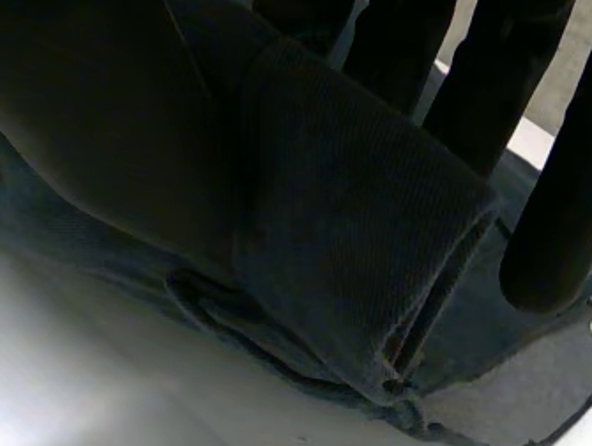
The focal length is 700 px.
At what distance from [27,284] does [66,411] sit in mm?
51

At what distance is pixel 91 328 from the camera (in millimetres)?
216

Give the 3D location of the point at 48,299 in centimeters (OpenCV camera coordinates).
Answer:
(-7.7, 2.4, 22.0)

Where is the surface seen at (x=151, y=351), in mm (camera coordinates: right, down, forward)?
(-45, 40, 217)

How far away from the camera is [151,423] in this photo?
0.20m

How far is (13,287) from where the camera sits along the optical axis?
0.717ft

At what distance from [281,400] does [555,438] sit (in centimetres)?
11.8

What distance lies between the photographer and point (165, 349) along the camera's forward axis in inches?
8.66

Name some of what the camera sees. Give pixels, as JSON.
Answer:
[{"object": "garment", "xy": [349, 225]}]

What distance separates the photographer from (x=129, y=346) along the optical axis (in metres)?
0.21

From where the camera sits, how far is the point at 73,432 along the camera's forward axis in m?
0.18

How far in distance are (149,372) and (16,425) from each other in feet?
0.14

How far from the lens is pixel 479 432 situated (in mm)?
239

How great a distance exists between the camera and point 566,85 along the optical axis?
64.4 centimetres
